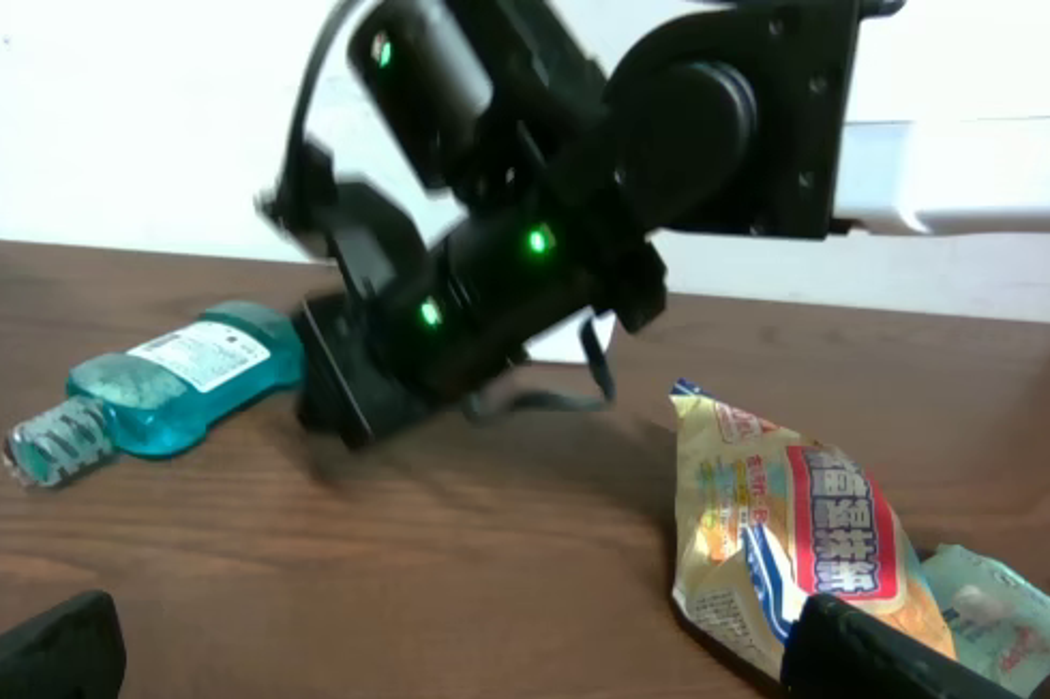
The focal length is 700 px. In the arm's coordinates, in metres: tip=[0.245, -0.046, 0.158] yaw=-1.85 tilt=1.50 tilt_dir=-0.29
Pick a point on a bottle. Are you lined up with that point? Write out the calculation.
Bottle: pixel (153, 395)
Going straight down, the gripper lands: below the image
Offset right in the image ≈ -0.128 m
Offset up in the image ≈ 0.237 m
Image right, in the arm's axes = (cos(yaw), sin(yaw)) = (cos(-1.85), sin(-1.85)) = (-0.276, -0.961)
Image up, in the arm's axes = (-sin(yaw), cos(yaw)) = (0.961, -0.276)
Move = offset right × image right + offset up × image up = -0.128 × (-0.276, -0.961) + 0.237 × (0.961, -0.276) = (0.263, 0.058) m
New position = tip + move = (0.245, -0.046) + (0.263, 0.058) = (0.508, 0.012) m
Length of the move = √(0.263² + 0.058²) = 0.269 m
Lined up (within 0.02 m)? 0.269 ≥ 0.02, so no
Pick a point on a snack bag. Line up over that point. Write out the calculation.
Snack bag: pixel (776, 558)
Going straight down, the gripper lands: below the image
Offset right in the image ≈ 0.155 m
Offset up in the image ≈ 0.143 m
Image right, in the arm's axes = (cos(yaw), sin(yaw)) = (cos(-1.85), sin(-1.85)) = (-0.276, -0.961)
Image up, in the arm's axes = (-sin(yaw), cos(yaw)) = (0.961, -0.276)
Move = offset right × image right + offset up × image up = 0.155 × (-0.276, -0.961) + 0.143 × (0.961, -0.276) = (0.095, -0.188) m
New position = tip + move = (0.245, -0.046) + (0.095, -0.188) = (0.340, -0.234) m
Length of the move = √(0.095² + (-0.188)²) = 0.211 m
Lined up before the move (within 0.02 m)? 0.211 ≥ 0.02, so no
